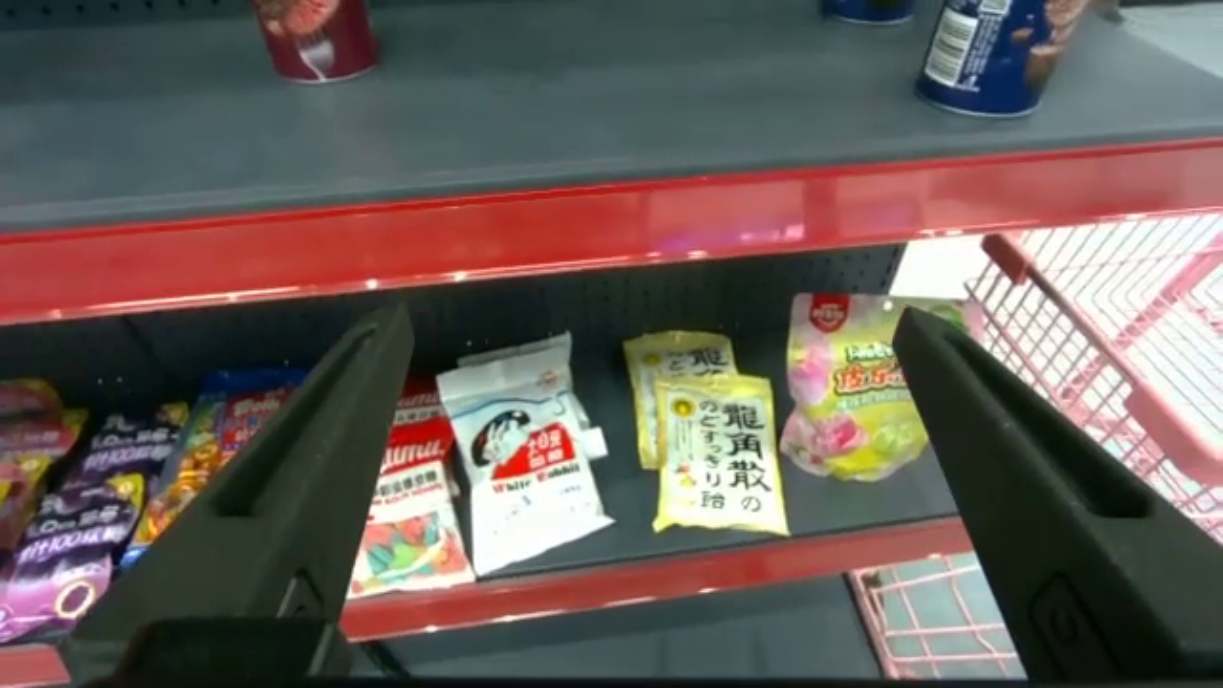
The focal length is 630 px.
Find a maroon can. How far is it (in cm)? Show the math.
Position in the image: (316, 29)
Endpoints: (266, 41), (373, 41)
Span in pixels = 373 - 266 = 107 px
Real span ≈ 6.2 cm
Depth = focal length × real span / span in pixels = 630 × 6.2 / 107 = 36.5 cm
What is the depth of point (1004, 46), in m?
0.314
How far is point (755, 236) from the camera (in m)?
0.311
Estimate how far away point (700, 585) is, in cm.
62.5
